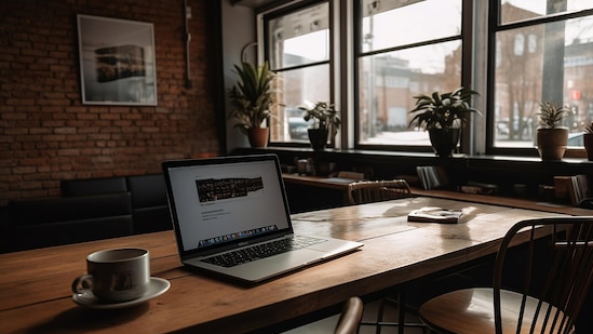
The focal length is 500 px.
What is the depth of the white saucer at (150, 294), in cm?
105.5
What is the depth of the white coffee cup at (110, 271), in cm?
105.1
